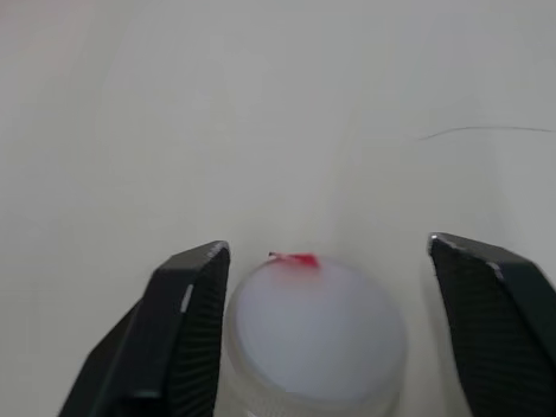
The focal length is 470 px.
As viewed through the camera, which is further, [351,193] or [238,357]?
[351,193]

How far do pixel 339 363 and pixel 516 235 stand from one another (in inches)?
2.74

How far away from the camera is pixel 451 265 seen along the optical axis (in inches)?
3.65

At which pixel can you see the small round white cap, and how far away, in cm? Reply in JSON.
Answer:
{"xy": [315, 347], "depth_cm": 8.7}

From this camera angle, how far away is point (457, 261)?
8.9 cm

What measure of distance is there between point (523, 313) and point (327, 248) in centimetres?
6.3

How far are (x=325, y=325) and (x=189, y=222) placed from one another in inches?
2.44

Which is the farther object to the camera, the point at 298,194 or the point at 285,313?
the point at 298,194

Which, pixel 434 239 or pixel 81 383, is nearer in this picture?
pixel 81 383

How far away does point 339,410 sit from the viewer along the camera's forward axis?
8.5 centimetres

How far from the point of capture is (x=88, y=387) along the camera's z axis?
0.201ft

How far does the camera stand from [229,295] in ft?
0.36

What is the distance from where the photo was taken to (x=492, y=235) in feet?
0.41

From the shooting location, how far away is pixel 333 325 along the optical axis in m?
0.09

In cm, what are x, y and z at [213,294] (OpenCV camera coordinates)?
(-1.1, 1.5, 8.3)

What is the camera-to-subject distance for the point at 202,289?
0.250ft

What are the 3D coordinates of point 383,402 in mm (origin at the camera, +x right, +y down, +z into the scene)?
(21, 38, 89)
